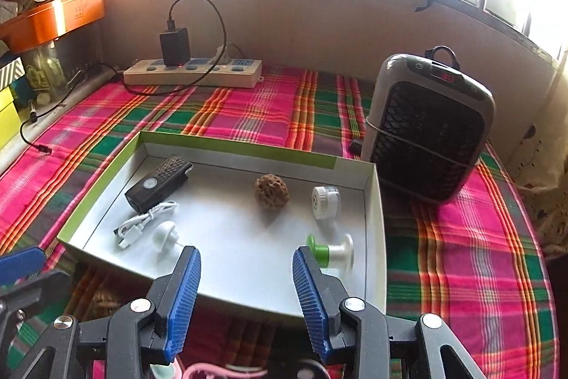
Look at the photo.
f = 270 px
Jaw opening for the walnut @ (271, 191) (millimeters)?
around 27mm
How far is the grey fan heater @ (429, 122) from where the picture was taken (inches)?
around 7.2in
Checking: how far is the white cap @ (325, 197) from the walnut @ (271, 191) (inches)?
around 1.7in
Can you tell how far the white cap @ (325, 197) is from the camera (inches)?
around 8.2in
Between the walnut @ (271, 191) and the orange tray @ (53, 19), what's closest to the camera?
the walnut
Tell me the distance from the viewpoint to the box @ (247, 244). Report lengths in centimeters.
around 21.1cm
